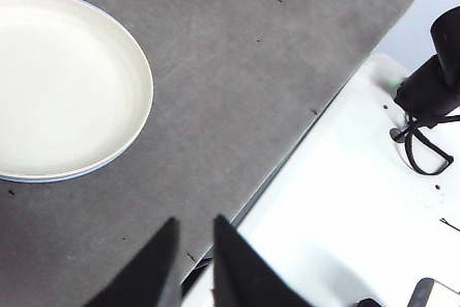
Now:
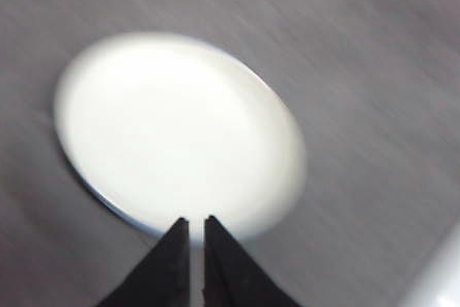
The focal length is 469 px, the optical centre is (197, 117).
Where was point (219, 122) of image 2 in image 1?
[81, 70]
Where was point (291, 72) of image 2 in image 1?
[154, 13]
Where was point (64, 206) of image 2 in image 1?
out of view
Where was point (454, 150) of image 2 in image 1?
[304, 74]
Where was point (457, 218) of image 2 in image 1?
[304, 133]
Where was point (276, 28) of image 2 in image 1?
out of view
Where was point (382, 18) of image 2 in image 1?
out of view
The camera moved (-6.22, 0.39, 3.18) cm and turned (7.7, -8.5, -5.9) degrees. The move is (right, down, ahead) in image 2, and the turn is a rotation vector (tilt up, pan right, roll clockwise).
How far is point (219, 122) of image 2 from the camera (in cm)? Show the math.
Match in image 1: (81, 70)
Lens distortion: small
With the camera's turn undone = (81, 70) rotated by (-7.7, 8.5, 5.9) degrees = (155, 126)
Parallax in x = 155 - 219 = -64 px
Pixels from centre = 155 - 197 = -42 px
Depth = (focal length * move right - pixels from centre * move ahead) / parallax = (469 * (-6.22) - (-42) * 3.18) / (-64) = (-2917.18 - (-133.56)) / (-64) = -2783.62 / (-64) = 43.5 cm
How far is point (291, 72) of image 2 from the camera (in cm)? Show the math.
Match in image 1: (154, 13)
Lens distortion: small
With the camera's turn undone = (154, 13) rotated by (-7.7, 8.5, 5.9) degrees = (231, 77)
Parallax in x = 231 - 291 = -60 px
Pixels from centre = 231 - 197 = 34 px
Depth = (focal length * move right - pixels from centre * move ahead) / parallax = (469 * (-6.22) - 34 * 3.18) / (-60) = (-2917.18 - 108.12) / (-60) = -3025.3 / (-60) = 50.4 cm
